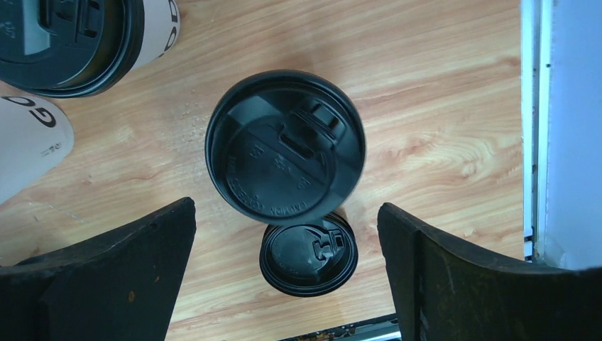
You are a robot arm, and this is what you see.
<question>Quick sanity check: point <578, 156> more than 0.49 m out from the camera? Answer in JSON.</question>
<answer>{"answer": false}</answer>
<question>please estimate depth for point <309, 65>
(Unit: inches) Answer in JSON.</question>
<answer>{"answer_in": 10.0}</answer>
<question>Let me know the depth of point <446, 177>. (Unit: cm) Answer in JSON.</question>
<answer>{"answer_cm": 29.9}</answer>
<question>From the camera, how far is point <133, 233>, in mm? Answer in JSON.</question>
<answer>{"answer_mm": 97}</answer>
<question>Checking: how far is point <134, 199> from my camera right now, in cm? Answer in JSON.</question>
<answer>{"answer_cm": 29.8}</answer>
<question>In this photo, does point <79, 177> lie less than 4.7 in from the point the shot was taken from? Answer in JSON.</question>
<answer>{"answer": false}</answer>
